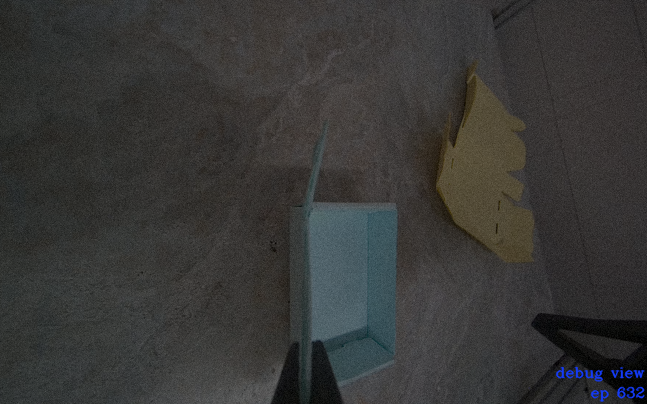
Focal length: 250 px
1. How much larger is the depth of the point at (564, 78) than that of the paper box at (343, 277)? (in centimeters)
That's about 29.2cm.
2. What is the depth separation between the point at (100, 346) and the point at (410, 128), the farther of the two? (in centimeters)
It's 22.7cm farther away.
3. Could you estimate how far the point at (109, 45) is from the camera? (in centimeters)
20.3cm or so.
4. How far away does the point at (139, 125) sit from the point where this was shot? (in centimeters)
It's roughly 20.5cm from the lens.
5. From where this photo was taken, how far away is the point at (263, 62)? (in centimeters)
The point at (263, 62) sits about 27.8cm away.
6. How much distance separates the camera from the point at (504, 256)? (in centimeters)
That's 43.8cm.
